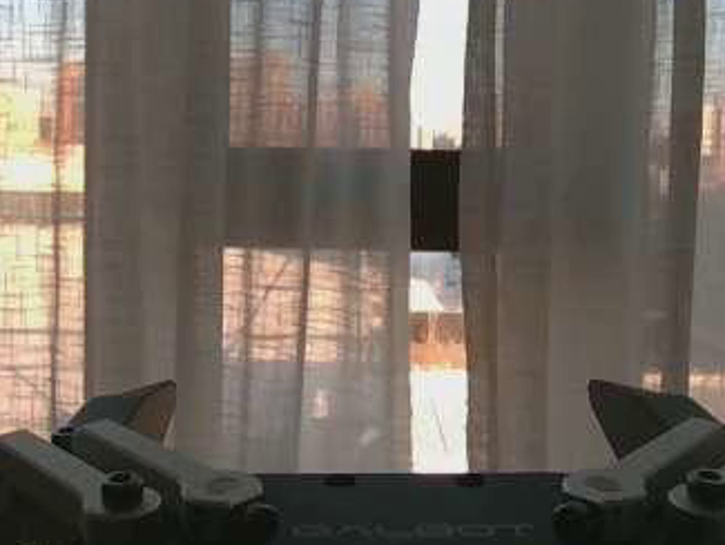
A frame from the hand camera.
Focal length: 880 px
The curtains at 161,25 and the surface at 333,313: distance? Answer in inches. 47.0
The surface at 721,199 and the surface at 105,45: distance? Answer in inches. 89.7
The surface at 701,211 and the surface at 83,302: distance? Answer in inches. 88.5
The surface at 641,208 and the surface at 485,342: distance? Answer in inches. 29.1
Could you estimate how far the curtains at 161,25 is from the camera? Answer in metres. 3.032
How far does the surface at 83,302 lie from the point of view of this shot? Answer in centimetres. 313.9
